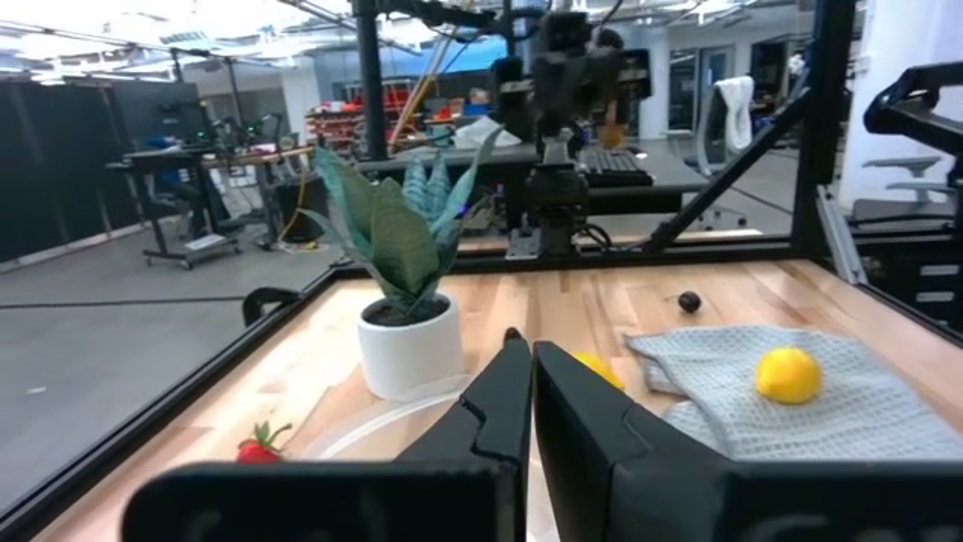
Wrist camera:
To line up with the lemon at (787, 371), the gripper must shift right.
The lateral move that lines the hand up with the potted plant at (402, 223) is 7.6 cm to the left.
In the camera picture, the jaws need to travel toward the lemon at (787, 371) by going down.
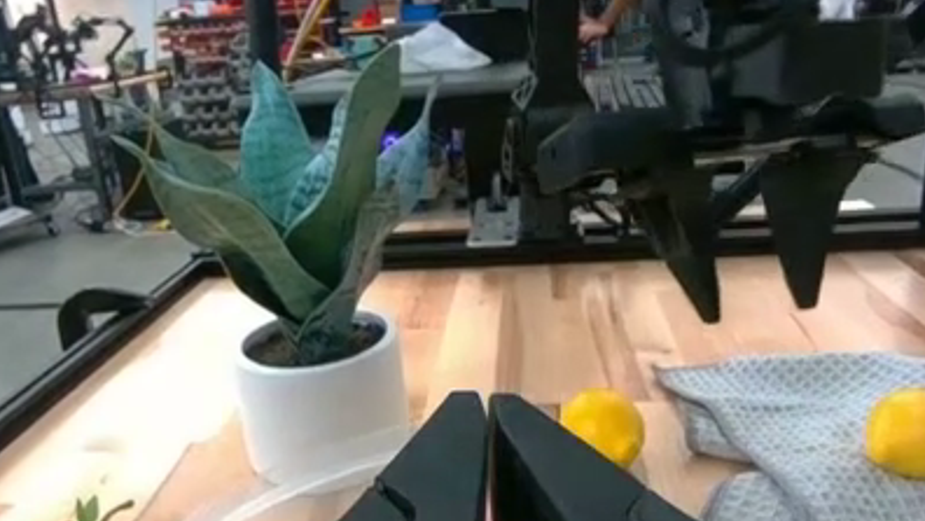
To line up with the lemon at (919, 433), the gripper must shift right.
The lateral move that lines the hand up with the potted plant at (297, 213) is 7.3 cm to the left.
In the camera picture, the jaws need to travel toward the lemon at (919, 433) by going down.
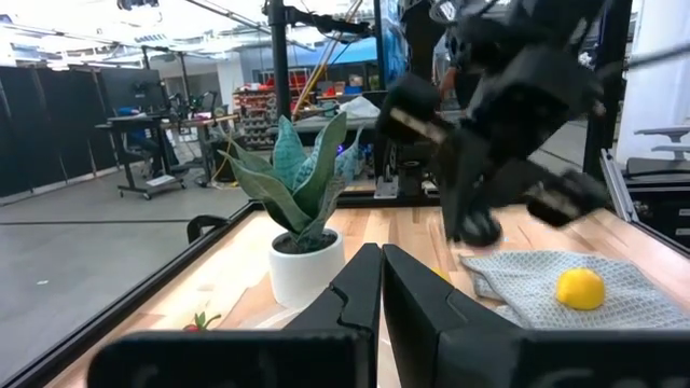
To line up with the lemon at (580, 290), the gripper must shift right.
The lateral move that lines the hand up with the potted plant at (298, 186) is 6.7 cm to the left.
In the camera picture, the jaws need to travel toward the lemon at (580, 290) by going down.
